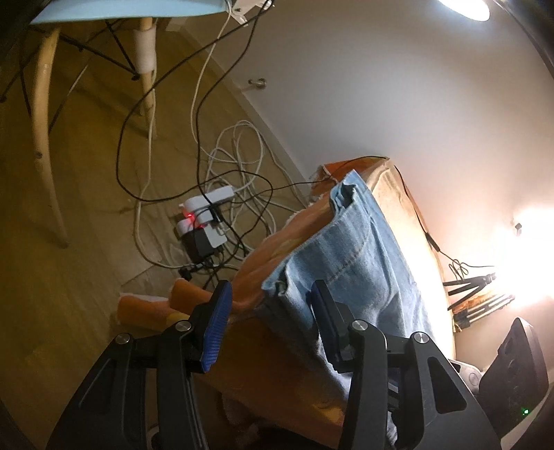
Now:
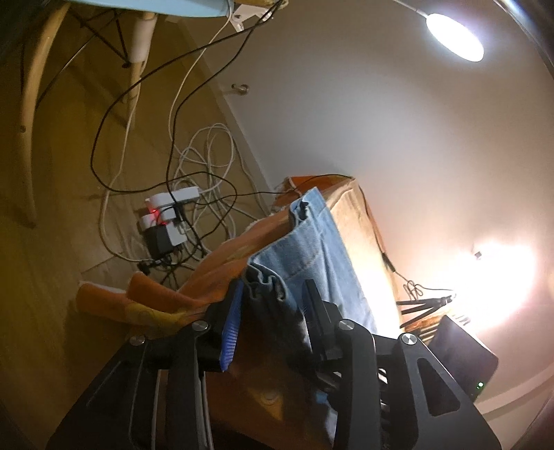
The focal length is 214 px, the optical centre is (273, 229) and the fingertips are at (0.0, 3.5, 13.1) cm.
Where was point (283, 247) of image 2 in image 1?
[334, 234]
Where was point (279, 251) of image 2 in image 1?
[329, 239]
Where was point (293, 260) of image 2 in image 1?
[345, 248]
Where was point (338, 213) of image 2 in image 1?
[379, 195]
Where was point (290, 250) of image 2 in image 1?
[341, 237]
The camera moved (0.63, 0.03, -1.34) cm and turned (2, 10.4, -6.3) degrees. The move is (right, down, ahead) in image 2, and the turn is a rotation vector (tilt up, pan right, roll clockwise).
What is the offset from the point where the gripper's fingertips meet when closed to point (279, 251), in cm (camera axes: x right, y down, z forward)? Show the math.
Match in image 1: (329, 239)
Lens distortion: small
With the camera's turn undone = (329, 239) rotated by (-2, -10.4, 6.3) degrees = (287, 250)
Parallax in x = 287 - 279 = 8 px, too small to triangulate
Depth ≈ 14.2 cm
Right of the camera = (x - centre x) * depth / focal length = (279 - 273) * 14.2 / 214 = 0.4 cm
Down from the camera = (y - centre y) * depth / focal length = (251 - 229) * 14.2 / 214 = 1.5 cm
From the fingertips = (right, down, depth) - fingertips = (0.4, 1.5, 14.2) - (0.0, 3.5, 13.1) = (0.4, -2.0, 1.1) cm
Is that point where the fingertips would close? no
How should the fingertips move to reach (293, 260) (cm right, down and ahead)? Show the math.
Match in image 1: (345, 248)
Lens distortion: small
With the camera's turn undone = (345, 248) rotated by (-2, -10.4, 6.3) degrees = (301, 260)
Parallax in x = 301 - 293 = 8 px, too small to triangulate
Depth ≈ 14.8 cm
Right of the camera = (x - centre x) * depth / focal length = (293 - 273) * 14.8 / 214 = 1.4 cm
Down from the camera = (y - centre y) * depth / focal length = (260 - 229) * 14.8 / 214 = 2.1 cm
From the fingertips = (right, down, depth) - fingertips = (1.4, 2.1, 14.8) - (0.0, 3.5, 13.1) = (1.4, -1.4, 1.7) cm
Is that point where the fingertips would close? no
